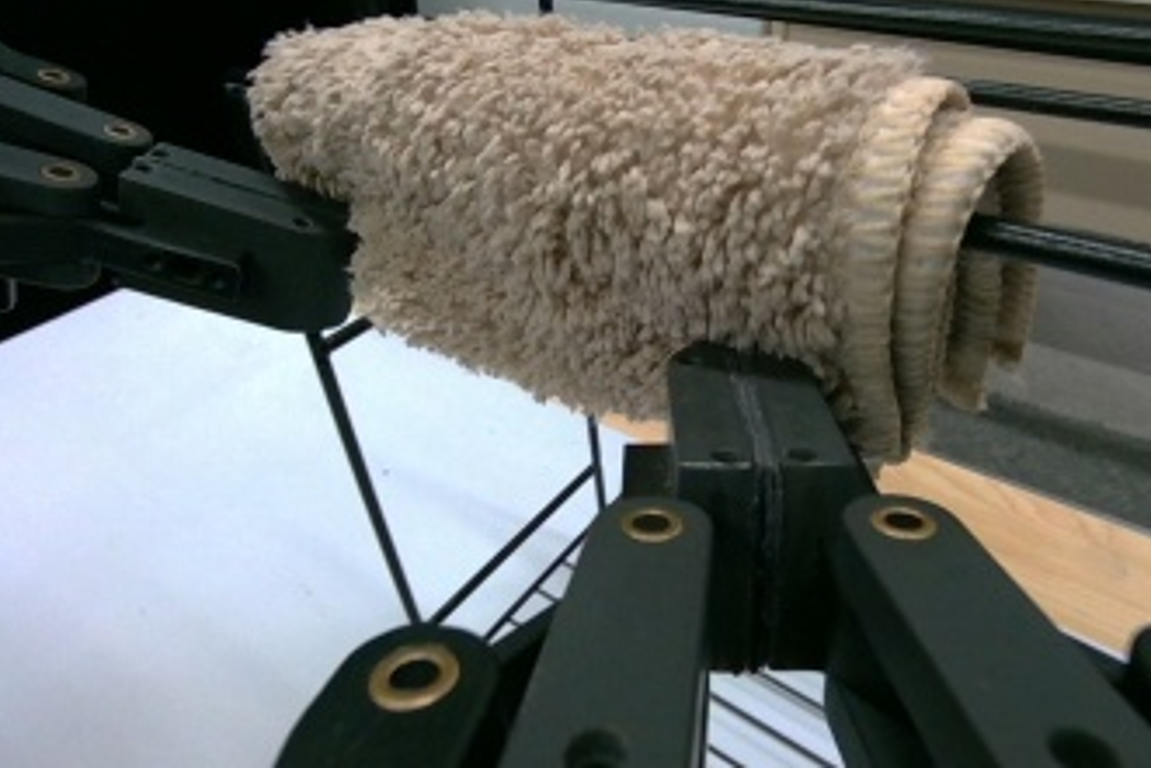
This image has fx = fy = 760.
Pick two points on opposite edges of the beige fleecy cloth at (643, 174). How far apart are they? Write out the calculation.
True size ~ 6.5 cm
Edge pixels: (621, 412), (657, 31)
Size in the image = sqrt((657 - 621)**2 + (412 - 31)**2) = 383 px
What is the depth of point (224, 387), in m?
0.496
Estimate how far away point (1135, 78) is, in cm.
110.6
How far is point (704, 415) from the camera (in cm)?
8.7
